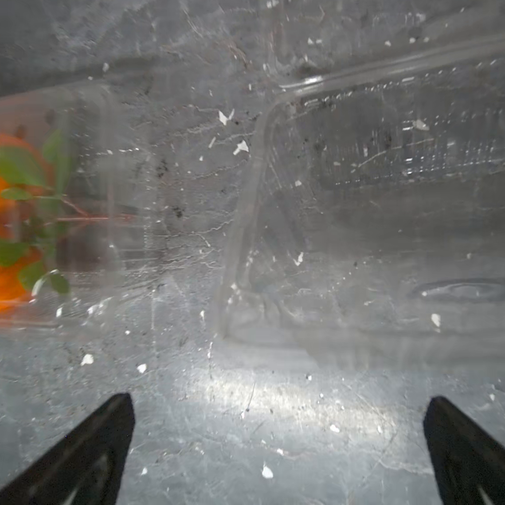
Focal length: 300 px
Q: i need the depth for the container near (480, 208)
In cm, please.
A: 16.2 centimetres.
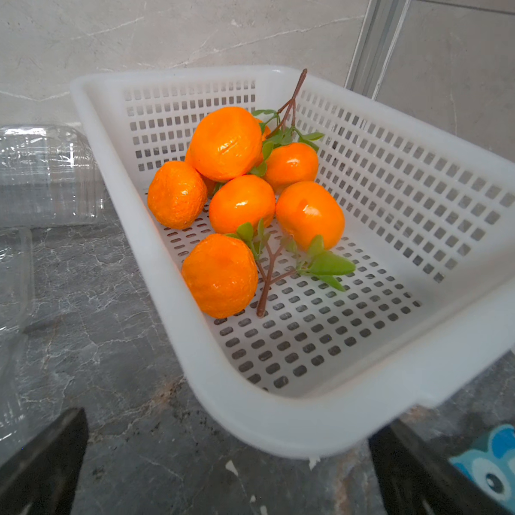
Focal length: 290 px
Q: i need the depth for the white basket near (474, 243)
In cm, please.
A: 21.8 centimetres.
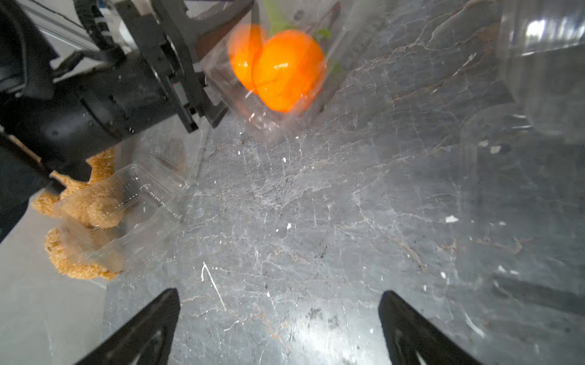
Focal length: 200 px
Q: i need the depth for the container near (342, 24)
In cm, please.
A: 20.1 centimetres.
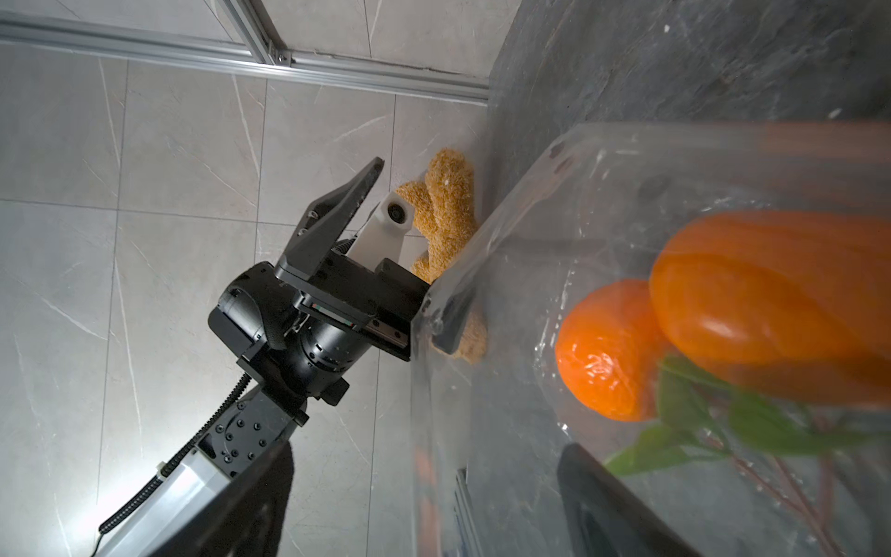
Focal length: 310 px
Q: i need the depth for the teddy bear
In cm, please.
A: 45.1 centimetres.
